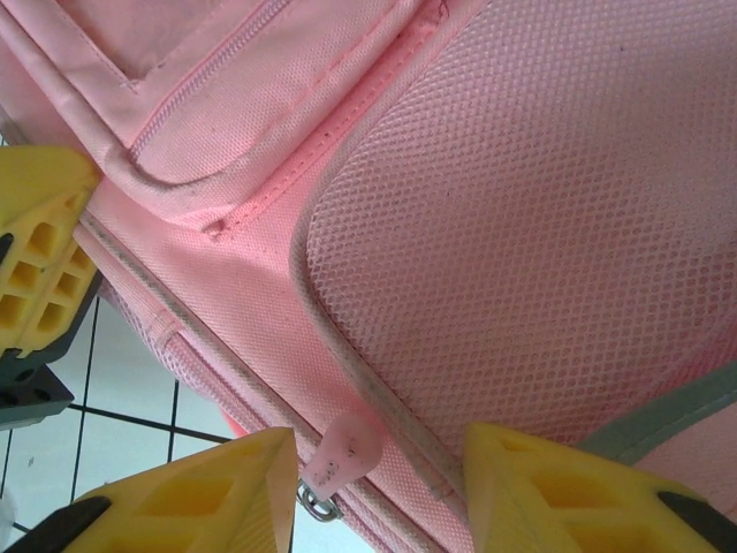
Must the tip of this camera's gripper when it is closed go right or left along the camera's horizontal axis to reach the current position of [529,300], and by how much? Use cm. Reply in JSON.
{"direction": "right", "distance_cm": 3.4}

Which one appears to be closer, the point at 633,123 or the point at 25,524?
the point at 633,123

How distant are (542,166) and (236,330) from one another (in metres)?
0.092

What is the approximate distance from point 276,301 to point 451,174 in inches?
2.33

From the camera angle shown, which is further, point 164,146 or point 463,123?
point 164,146

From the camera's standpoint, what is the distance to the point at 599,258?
0.100 metres

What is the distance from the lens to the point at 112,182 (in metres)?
0.144

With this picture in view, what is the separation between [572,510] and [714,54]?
10.3cm

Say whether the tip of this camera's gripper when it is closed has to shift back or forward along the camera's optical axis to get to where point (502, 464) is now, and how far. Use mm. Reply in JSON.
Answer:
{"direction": "back", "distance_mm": 22}

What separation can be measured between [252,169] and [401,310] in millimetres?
58

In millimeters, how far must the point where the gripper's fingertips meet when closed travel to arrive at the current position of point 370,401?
17

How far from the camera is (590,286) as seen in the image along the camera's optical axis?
0.099 metres

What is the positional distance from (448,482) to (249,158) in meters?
0.097

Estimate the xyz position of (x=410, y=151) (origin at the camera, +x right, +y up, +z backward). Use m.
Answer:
(0.011, 0.033, -0.115)

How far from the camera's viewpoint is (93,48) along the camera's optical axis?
15.0 cm

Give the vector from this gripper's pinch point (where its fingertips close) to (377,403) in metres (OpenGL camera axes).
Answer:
(0.000, 0.006, -0.014)

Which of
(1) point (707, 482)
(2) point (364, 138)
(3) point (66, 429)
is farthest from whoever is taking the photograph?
(3) point (66, 429)

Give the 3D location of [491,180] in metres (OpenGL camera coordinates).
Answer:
(0.029, 0.024, -0.108)

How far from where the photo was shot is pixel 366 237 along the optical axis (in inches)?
4.49

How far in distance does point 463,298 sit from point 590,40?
0.224ft

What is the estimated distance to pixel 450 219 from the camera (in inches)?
4.33

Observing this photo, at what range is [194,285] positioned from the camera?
137 mm

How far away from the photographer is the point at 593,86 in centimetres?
10.5

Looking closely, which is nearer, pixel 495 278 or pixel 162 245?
pixel 495 278

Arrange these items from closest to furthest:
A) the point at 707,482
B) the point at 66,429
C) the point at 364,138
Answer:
the point at 707,482, the point at 364,138, the point at 66,429

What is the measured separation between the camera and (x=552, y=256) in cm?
10.2

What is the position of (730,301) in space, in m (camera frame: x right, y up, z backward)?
(0.074, -0.004, -0.092)
